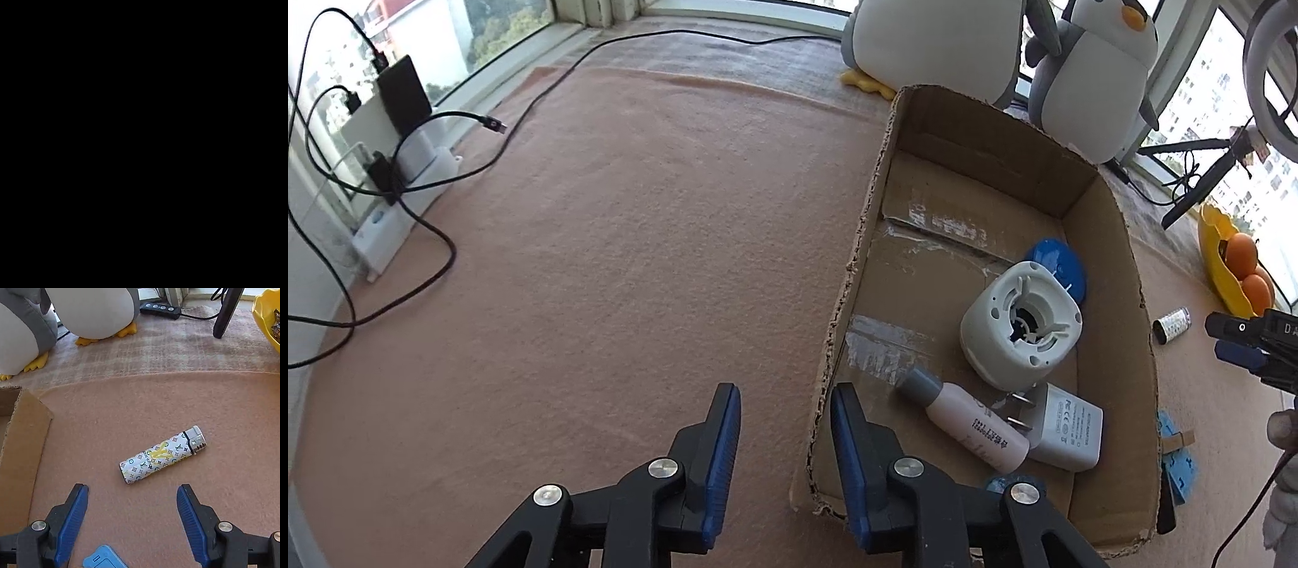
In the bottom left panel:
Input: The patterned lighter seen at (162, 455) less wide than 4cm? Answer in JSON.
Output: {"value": true}
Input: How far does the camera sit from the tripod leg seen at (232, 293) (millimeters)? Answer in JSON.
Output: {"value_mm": 162}
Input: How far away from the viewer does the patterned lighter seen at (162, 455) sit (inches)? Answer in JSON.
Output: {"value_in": 6.7}
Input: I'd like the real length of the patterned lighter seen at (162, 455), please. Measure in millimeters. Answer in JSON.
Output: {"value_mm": 81}
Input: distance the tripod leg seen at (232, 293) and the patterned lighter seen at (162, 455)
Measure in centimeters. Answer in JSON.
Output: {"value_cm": 20.8}
